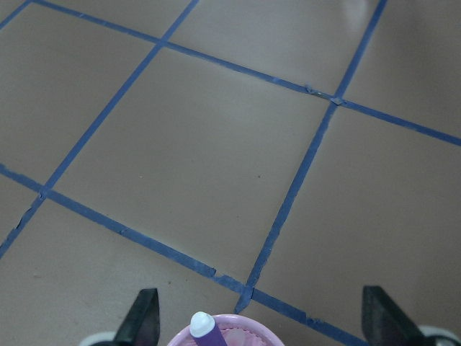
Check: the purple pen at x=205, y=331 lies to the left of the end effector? yes
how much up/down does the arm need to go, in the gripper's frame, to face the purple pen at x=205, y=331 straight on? down: 1.4 in
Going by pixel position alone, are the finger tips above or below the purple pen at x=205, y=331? above
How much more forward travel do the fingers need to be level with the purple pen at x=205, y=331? 1.1 in
